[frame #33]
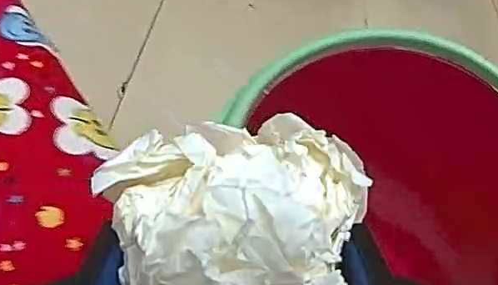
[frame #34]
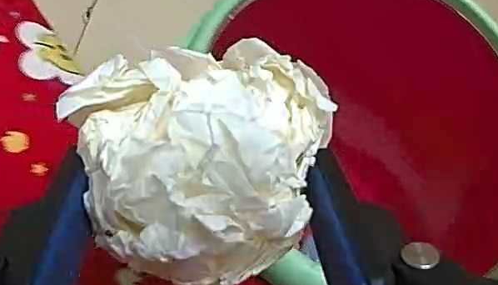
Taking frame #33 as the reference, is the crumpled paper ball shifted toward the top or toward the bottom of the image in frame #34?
toward the top
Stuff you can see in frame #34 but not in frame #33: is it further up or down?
down
